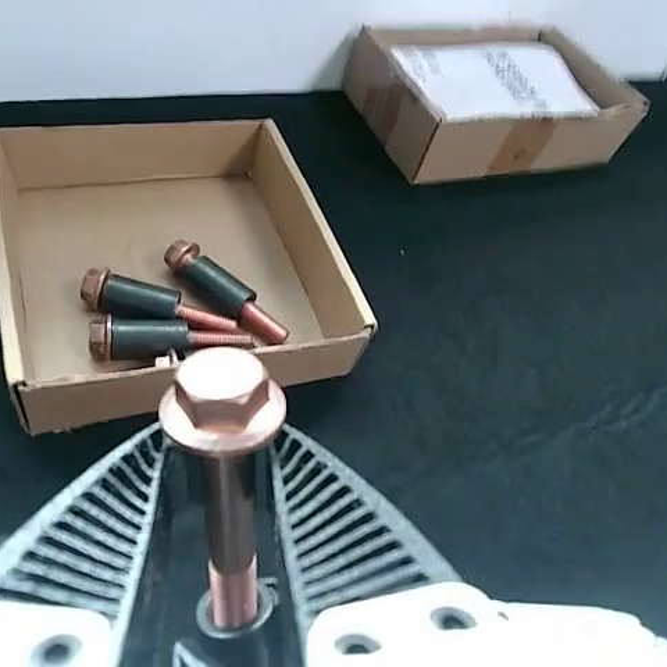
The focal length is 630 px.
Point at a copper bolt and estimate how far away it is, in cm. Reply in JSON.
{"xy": [223, 410], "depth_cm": 10.8}
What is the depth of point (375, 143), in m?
0.453
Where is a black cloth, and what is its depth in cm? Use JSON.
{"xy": [534, 402], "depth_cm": 33.5}
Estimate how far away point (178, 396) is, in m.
0.113
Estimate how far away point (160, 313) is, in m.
0.304
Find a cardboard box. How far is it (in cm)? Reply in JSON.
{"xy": [432, 149], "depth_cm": 40.3}
